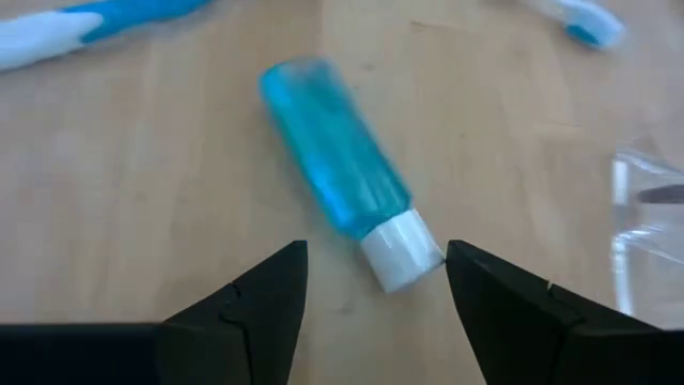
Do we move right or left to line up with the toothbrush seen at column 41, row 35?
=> left
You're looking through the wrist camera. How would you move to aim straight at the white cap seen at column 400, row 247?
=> right by 0.7 centimetres / up by 0.3 centimetres
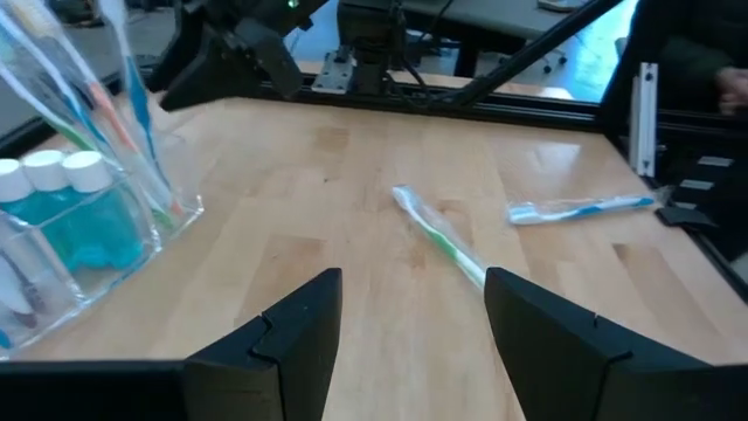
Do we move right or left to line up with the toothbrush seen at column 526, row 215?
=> right
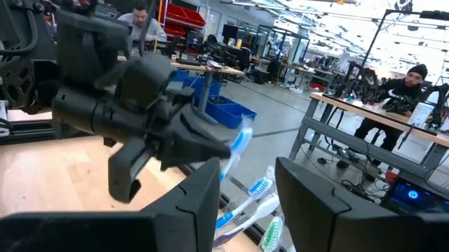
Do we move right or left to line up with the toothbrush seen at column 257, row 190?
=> right
